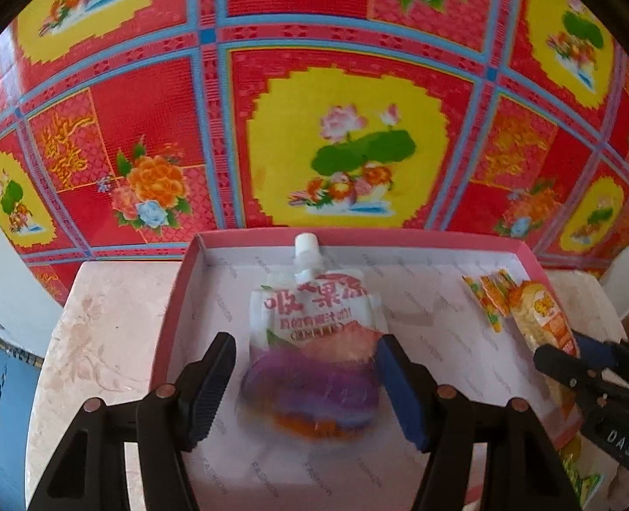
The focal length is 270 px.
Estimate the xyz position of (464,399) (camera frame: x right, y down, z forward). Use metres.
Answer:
(0.047, 0.044, 0.064)

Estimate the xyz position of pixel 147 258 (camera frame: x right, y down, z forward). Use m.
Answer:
(-0.135, 0.001, 0.187)

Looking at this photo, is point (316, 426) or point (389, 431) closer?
point (316, 426)

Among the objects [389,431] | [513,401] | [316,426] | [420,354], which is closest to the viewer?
[513,401]

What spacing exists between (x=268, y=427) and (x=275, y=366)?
28 millimetres

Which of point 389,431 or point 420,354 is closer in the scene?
point 389,431

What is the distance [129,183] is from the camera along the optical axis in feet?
0.448

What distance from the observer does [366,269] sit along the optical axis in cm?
19.2

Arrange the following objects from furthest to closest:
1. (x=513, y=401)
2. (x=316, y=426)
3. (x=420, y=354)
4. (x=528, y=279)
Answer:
1. (x=528, y=279)
2. (x=420, y=354)
3. (x=316, y=426)
4. (x=513, y=401)

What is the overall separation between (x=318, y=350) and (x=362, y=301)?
35mm

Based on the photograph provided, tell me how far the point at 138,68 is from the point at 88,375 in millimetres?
185

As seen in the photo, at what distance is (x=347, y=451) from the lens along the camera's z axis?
0.110 m

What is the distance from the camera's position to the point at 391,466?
4.08 inches

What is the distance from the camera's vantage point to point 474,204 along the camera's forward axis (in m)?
0.168

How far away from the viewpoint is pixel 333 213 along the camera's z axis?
0.171 meters

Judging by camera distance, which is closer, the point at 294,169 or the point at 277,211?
the point at 294,169

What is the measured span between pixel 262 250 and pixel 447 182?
13.3 centimetres

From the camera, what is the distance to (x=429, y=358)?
148 millimetres

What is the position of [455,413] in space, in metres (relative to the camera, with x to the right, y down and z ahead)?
(0.042, 0.045, 0.060)

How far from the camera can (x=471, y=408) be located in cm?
6.0

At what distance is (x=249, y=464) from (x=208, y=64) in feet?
0.644

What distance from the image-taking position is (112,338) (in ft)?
0.449

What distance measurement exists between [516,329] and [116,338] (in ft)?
0.971
